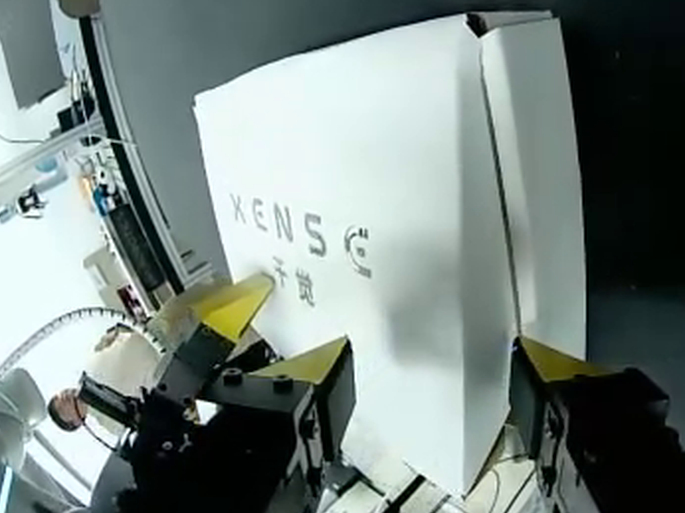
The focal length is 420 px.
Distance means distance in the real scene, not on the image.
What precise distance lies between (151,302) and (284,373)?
1.47m

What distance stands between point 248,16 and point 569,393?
9.14 inches

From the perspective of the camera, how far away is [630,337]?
123 mm

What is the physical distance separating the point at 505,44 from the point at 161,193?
0.63 m

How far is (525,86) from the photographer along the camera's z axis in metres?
0.08

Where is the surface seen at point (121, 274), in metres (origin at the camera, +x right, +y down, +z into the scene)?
(-1.737, 0.191, 2.935)

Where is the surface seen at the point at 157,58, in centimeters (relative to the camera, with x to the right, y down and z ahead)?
(-20.1, -18.9, 36.5)

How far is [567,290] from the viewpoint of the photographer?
0.12 m

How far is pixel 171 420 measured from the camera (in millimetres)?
172

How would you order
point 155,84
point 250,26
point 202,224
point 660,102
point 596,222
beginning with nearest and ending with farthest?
point 660,102 < point 596,222 < point 250,26 < point 155,84 < point 202,224

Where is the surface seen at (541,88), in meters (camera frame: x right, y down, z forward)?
(0.047, -0.041, 0.087)

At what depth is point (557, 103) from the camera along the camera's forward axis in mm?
93

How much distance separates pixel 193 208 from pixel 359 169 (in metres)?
0.41

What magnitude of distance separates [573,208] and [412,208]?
49mm

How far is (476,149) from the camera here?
87 mm

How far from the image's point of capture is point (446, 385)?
123 mm

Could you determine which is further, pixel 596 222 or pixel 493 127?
pixel 596 222

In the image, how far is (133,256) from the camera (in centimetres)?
134.1

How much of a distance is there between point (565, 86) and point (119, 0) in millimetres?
565

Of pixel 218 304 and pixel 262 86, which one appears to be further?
pixel 218 304

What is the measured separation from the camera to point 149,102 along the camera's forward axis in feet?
1.48

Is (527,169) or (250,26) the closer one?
(527,169)

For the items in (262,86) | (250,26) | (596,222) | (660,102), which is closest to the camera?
(660,102)
